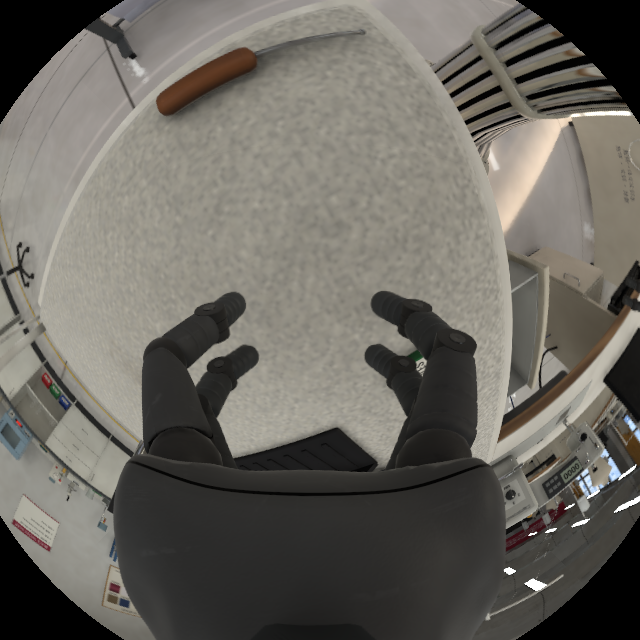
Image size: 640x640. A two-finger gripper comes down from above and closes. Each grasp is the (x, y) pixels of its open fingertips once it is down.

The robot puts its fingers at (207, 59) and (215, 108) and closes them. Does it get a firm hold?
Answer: Yes

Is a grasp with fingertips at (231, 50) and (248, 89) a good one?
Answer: Yes

